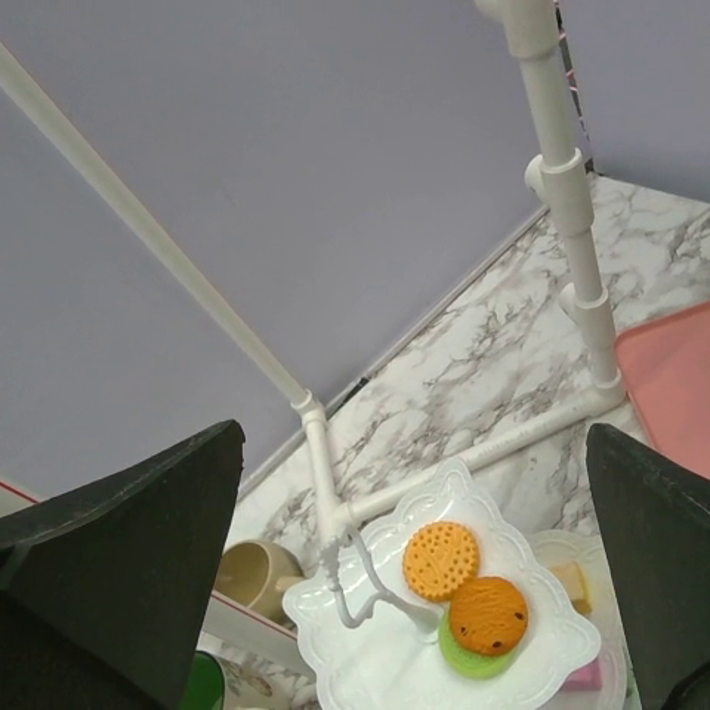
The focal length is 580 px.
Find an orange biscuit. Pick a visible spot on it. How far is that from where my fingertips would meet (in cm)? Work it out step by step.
Where the fingertips would meet: at (413, 436), depth ≈ 14.9 cm
Orange biscuit: at (443, 555), depth ≈ 34.6 cm
Ahead = object depth - fingertip depth = 34.6 - 14.9 = 19.7 cm
Right of the fingertips ≈ 0.9 cm
Down from the fingertips ≈ 9.7 cm
Total distance = √(ahead² + right² + down²) = √(19.7² + 0.9² + 9.7²) = 22.0 cm
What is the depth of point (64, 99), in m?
0.515
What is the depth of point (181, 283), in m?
0.649
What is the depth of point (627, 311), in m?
0.754
